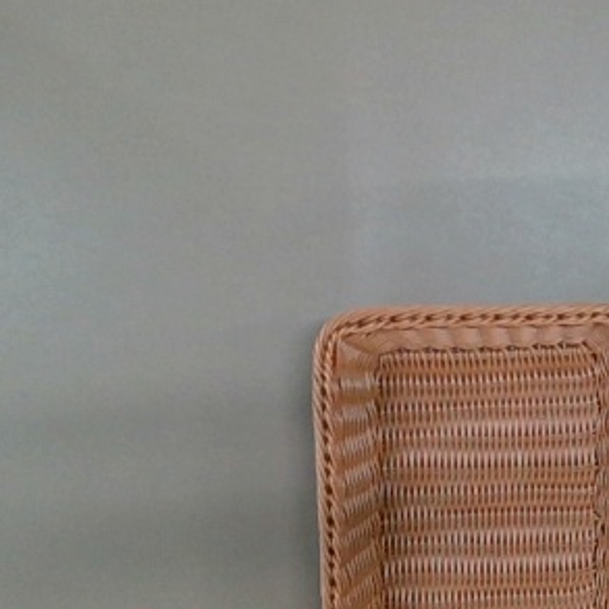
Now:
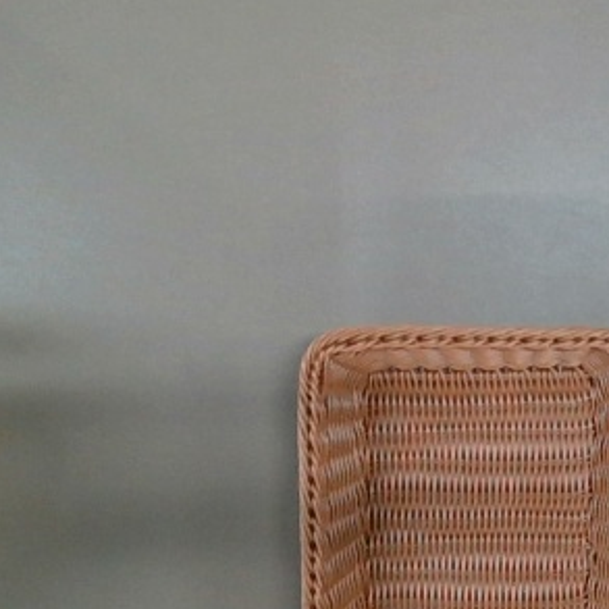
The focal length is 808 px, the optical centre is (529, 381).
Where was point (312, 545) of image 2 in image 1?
[330, 521]
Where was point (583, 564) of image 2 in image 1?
[591, 535]
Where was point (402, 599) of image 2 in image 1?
[417, 573]
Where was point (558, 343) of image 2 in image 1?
[561, 320]
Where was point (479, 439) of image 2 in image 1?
[487, 416]
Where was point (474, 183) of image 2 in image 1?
[477, 168]
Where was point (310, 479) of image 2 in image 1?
[326, 456]
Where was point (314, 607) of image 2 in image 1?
[333, 581]
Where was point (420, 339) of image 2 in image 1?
[429, 319]
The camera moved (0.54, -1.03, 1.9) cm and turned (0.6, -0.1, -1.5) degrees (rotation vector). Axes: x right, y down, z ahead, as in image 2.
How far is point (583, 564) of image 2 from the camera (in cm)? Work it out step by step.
Match in image 1: (591, 535)
Lens distortion: small
Without the rotation = (591, 535) rotated by (-0.6, 0.1, 1.5) degrees = (588, 545)
Disparity in y = 545 - 564 = -19 px
Pixels from centre = 545 - 381 = 164 px
Depth = (focal length * move down - pixels from centre * move ahead) / disparity = (808 * (-1.03) - 164 * 1.9) / (-19) = (-832.24 - 311.6) / (-19) = -1143.84 / (-19) = 60.2 cm
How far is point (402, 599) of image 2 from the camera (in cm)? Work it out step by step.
Match in image 1: (417, 573)
Lens distortion: small
Without the rotation = (417, 573) rotated by (-0.6, 0.1, 1.5) degrees = (413, 579)
Disparity in y = 579 - 599 = -20 px
Pixels from centre = 579 - 381 = 198 px
Depth = (focal length * move down - pixels from centre * move ahead) / disparity = (808 * (-1.03) - 198 * 1.9) / (-20) = (-832.24 - 376.2) / (-20) = -1208.44 / (-20) = 60.4 cm
